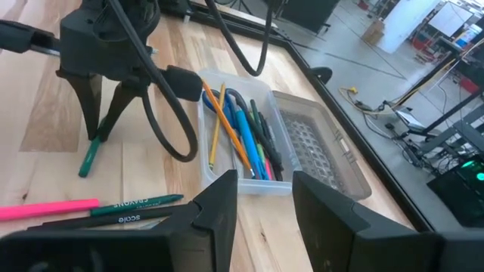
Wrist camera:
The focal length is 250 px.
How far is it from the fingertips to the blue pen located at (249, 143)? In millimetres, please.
229 millimetres
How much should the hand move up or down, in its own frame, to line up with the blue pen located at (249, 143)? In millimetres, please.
71 millimetres down
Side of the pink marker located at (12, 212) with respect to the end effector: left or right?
left
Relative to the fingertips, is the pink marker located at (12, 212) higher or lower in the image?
lower
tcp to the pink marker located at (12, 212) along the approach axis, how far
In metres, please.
0.066 metres
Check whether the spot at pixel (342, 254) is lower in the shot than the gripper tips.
yes
